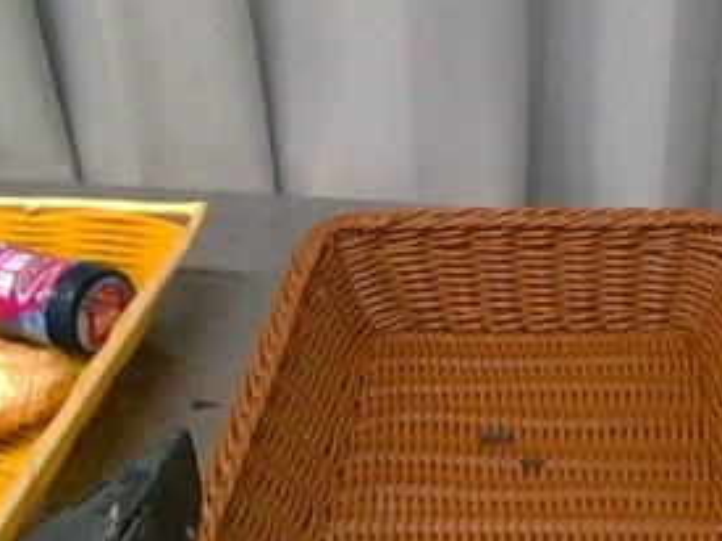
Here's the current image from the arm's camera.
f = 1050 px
**Question:** What's the range from the camera to the spot at (526, 392)? Give it in mm. Leave out the unit.
**Answer:** 523

**Question:** How far back from the lens is the spot at (221, 531)? Give it in mm. Leave out the unit.
**Answer:** 388

**Question:** What is the distance between the camera and the spot at (30, 219)? Give it in mm. Leave out the unit.
**Answer:** 626

**Question:** How far is the spot at (686, 216) from where the picture was taken? Give it in mm. Leave out the unit.
**Answer:** 539

**Question:** What's the camera depth reading for the spot at (38, 274)? Give it in mm. Leave out the unit.
**Answer:** 574

